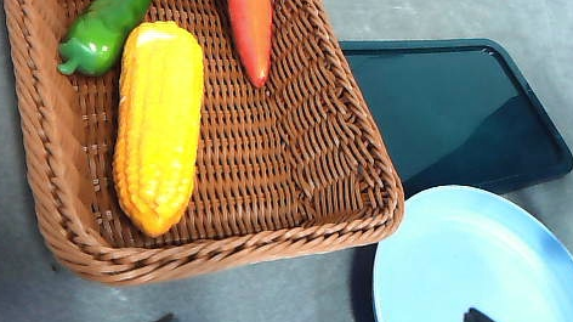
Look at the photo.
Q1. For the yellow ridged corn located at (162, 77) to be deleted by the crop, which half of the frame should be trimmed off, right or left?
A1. left

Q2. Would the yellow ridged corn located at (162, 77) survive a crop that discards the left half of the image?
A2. no

